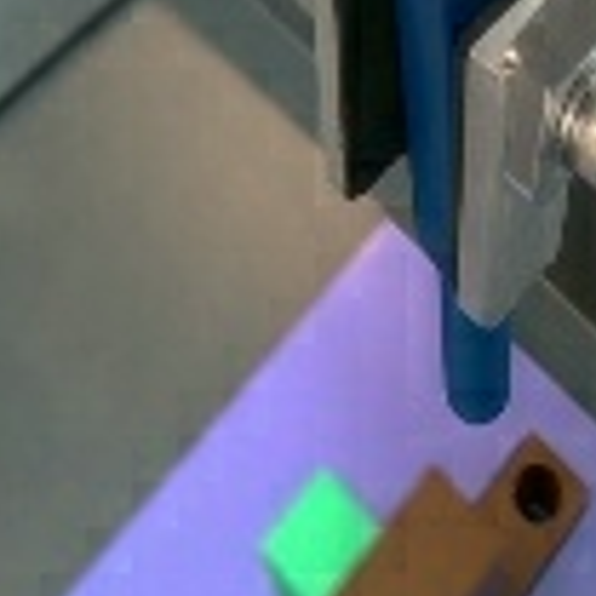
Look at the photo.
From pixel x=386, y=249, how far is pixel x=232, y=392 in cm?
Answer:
9.8
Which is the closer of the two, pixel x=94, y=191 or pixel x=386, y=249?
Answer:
pixel x=386, y=249
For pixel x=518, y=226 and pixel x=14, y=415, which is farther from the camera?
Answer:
pixel x=14, y=415
